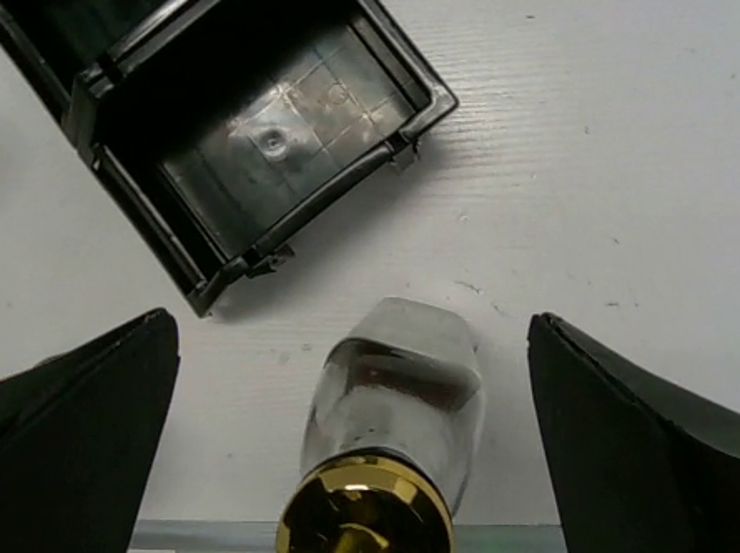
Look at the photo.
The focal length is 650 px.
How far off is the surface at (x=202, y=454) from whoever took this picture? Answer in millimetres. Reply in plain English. The surface at (x=202, y=454) is at a depth of 402 millimeters.
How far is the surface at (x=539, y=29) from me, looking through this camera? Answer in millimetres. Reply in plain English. The camera is separated from the surface at (x=539, y=29) by 374 millimeters.
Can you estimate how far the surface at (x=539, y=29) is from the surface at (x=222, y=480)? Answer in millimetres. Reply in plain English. In the real scene, the surface at (x=222, y=480) and the surface at (x=539, y=29) are separated by 330 millimeters, point to point.
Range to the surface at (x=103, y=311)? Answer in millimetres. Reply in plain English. The surface at (x=103, y=311) is at a depth of 404 millimeters.
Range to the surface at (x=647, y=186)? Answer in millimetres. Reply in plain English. The camera is separated from the surface at (x=647, y=186) by 372 millimeters.
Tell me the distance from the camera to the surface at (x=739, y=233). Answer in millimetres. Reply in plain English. The depth of the surface at (x=739, y=233) is 368 millimeters.
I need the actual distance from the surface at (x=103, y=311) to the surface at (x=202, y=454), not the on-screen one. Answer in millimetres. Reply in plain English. Measured point to point, the surface at (x=103, y=311) and the surface at (x=202, y=454) are 107 millimeters apart.
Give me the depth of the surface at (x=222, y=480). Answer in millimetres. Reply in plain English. The surface at (x=222, y=480) appears at a camera distance of 402 millimeters.
